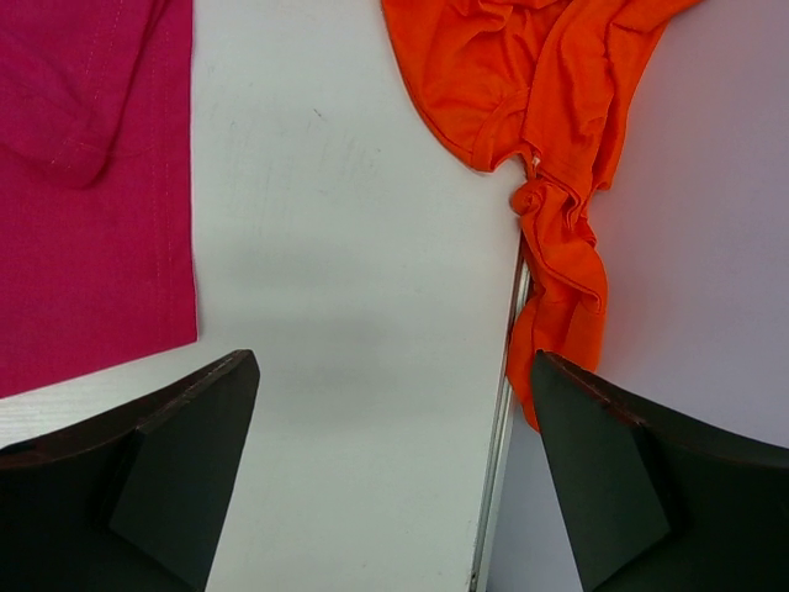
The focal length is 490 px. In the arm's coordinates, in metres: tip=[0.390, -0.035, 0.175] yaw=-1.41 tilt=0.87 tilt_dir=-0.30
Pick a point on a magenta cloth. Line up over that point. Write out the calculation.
Magenta cloth: at (96, 278)
Where the gripper would land: (265, 303)
Error right in the image ≈ -0.089 m
Error up in the image ≈ 0.020 m
Image right, in the arm's axes = (cos(yaw), sin(yaw)) = (cos(-1.41), sin(-1.41)) = (0.160, -0.987)
Image up, in the arm's axes = (-sin(yaw), cos(yaw)) = (0.987, 0.160)
Move = error right * image right + error up * image up = -0.089 * (0.160, -0.987) + 0.020 * (0.987, 0.160) = (0.006, 0.091) m
Target = tip + move = (0.390, -0.035) + (0.006, 0.091) = (0.396, 0.056) m
Length of the move = sqrt(0.006^2 + 0.091^2) = 0.091 m
Lined up to begin with (within 0.02 m)? 0.091 >= 0.02, so no
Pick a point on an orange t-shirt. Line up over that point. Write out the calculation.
Orange t-shirt: at (530, 80)
Where the gripper would land: (265, 303)
Error right in the image ≈ 0.207 m
Error up in the image ≈ 0.160 m
Image right, in the arm's axes = (cos(yaw), sin(yaw)) = (cos(-1.41), sin(-1.41)) = (0.160, -0.987)
Image up, in the arm's axes = (-sin(yaw), cos(yaw)) = (0.987, 0.160)
Move = error right * image right + error up * image up = 0.207 * (0.160, -0.987) + 0.160 * (0.987, 0.160) = (0.191, -0.179) m
Target = tip + move = (0.390, -0.035) + (0.191, -0.179) = (0.581, -0.214) m
Length of the move = sqrt(0.191^2 + (-0.179)^2) = 0.262 m
Lined up to begin with (within 0.02 m)? 0.262 >= 0.02, so no
